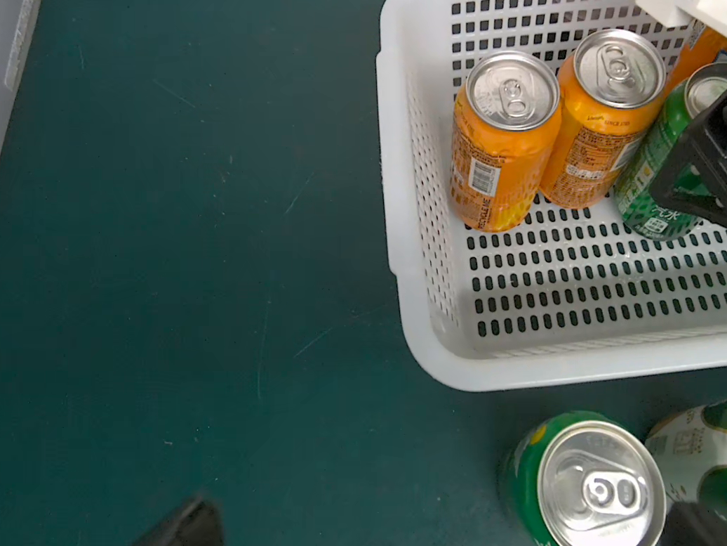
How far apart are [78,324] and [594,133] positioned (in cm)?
38.3

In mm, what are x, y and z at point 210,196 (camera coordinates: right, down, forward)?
(-120, -59, 412)

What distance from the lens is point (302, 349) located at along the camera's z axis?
35.3cm

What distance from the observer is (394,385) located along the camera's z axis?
13.07 inches

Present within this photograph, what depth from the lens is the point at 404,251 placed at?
25.0 cm

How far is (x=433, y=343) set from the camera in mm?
231

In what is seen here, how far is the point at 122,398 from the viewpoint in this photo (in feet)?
1.198

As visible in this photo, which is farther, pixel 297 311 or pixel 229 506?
pixel 297 311

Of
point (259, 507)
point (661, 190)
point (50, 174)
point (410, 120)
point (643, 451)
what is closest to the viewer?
point (643, 451)

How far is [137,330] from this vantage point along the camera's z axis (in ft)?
1.250

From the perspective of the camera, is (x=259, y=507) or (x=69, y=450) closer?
(x=259, y=507)

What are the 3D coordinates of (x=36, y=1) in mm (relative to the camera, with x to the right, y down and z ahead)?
(-333, -266, 550)

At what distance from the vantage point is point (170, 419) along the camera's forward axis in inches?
13.91

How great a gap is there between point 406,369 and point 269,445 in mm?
102

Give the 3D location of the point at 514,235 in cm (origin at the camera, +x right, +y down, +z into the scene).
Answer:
(11.8, -2.8, 35.1)

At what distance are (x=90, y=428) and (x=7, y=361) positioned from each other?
0.085 m

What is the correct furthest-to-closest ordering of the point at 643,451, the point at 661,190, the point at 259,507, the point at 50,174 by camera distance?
the point at 50,174 → the point at 259,507 → the point at 661,190 → the point at 643,451

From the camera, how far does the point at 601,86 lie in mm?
252

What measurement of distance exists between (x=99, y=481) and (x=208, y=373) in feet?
0.292

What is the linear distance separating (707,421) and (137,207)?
424 millimetres

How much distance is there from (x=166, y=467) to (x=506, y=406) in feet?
0.751

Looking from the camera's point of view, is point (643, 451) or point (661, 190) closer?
point (643, 451)

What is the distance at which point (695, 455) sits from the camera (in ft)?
0.705
